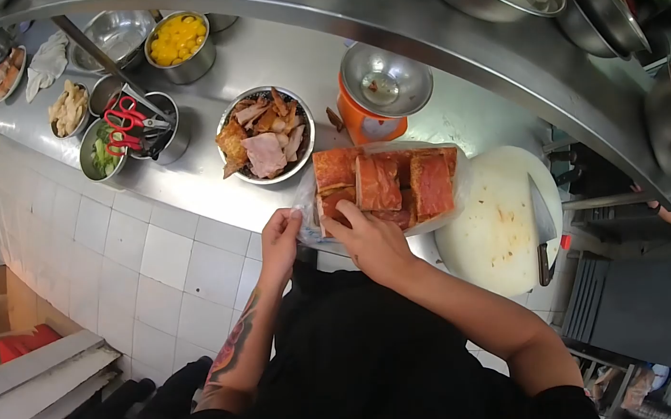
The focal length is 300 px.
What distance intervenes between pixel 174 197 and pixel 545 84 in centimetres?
75.5

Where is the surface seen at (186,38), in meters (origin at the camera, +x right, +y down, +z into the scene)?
(-0.366, -0.412, 0.562)

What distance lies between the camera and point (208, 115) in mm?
681

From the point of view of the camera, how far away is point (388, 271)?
16.77 inches

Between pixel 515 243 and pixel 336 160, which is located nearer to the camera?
pixel 336 160

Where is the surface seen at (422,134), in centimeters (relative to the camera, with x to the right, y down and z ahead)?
(22.1, -18.7, 70.8)

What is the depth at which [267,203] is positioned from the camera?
0.66m

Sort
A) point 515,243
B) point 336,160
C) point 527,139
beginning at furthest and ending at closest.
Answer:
point 527,139 → point 515,243 → point 336,160

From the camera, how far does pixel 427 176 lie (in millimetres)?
499

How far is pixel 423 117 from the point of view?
27.85 inches

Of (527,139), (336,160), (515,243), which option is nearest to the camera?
(336,160)

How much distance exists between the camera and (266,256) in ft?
1.70

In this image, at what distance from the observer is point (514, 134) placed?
28.63 inches

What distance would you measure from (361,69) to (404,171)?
8.57 inches

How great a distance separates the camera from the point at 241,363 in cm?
41.5

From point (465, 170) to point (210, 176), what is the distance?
55.7 cm

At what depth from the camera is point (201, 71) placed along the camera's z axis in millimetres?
649

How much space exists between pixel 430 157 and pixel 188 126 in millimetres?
569

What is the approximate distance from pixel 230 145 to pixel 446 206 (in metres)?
0.42

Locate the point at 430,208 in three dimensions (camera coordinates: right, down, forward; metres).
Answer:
(0.167, -0.001, 0.505)

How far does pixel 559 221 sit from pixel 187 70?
3.409ft

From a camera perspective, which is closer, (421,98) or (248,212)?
(421,98)
